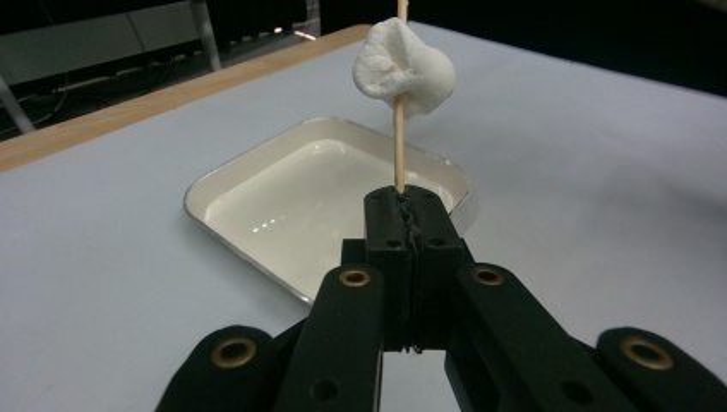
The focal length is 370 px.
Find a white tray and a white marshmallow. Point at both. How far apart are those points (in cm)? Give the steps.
White tray: pixel (278, 201), depth: about 26.2 cm
White marshmallow: pixel (400, 66), depth: about 13.7 cm
Gap across the image: about 8.8 cm
Depth gap = 26.2 - 13.7 = 12.5 cm
Total distance = sqrt(gap across the image^2 + depth gap^2) = sqrt(8.8^2 + 12.5^2) = 15.3 cm
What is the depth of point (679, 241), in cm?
24.5
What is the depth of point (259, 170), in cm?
28.5
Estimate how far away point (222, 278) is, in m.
0.21
